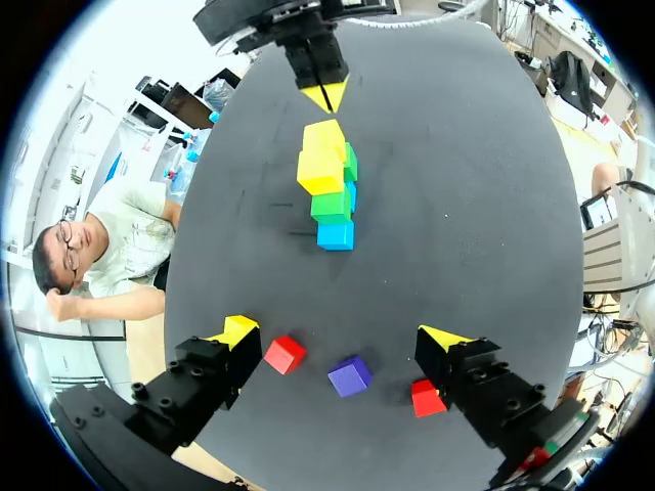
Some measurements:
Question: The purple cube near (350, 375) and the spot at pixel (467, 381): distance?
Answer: 14.6 centimetres

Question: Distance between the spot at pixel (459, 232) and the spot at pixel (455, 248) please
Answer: 1.7 centimetres

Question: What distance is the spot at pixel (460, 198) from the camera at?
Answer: 20.2 centimetres

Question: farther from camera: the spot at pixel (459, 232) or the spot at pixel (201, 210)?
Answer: the spot at pixel (201, 210)

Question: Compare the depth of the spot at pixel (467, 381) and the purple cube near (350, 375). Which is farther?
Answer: the purple cube near (350, 375)

